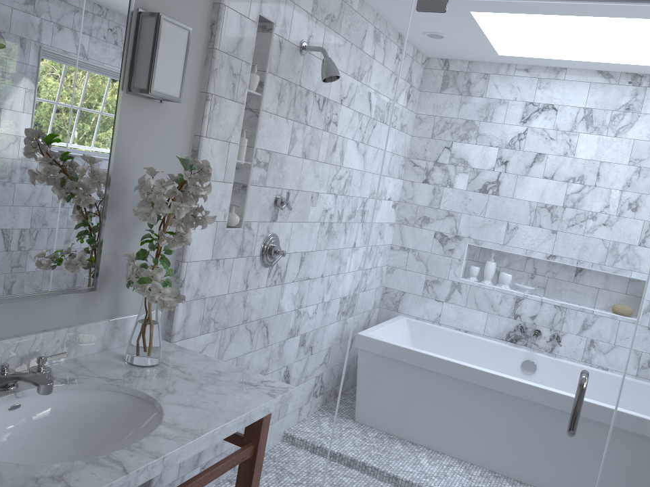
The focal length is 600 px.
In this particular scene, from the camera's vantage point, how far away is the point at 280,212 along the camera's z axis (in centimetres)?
540

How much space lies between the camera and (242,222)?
5252 mm

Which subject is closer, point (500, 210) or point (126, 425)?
point (126, 425)

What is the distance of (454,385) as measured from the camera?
189 inches

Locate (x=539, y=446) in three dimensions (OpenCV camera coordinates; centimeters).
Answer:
(160, 151, 448)

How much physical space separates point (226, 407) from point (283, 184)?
389cm

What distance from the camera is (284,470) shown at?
4.58 m

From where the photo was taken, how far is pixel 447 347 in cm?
563

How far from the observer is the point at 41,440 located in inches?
64.5

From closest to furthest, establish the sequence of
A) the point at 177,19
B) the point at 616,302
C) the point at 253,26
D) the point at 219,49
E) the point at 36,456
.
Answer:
the point at 36,456 < the point at 177,19 < the point at 219,49 < the point at 616,302 < the point at 253,26

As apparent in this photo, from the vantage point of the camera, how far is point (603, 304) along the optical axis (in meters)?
5.56

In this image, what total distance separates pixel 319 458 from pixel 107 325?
306 centimetres

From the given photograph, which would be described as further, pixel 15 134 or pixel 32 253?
pixel 32 253

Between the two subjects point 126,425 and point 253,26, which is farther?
point 253,26

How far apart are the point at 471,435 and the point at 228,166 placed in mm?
3065

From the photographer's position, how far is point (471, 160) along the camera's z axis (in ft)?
21.0

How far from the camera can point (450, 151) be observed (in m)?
6.54

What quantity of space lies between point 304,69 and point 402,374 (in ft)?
10.2

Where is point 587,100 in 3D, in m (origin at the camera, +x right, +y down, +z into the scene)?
(2.73, -1.49, 6.30)

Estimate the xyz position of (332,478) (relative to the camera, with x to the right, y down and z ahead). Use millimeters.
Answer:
(57, 1739, 4420)

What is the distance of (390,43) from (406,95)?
0.58 metres

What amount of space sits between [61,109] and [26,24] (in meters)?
0.24

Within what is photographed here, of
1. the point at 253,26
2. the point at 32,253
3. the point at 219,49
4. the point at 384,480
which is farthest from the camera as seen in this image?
the point at 253,26
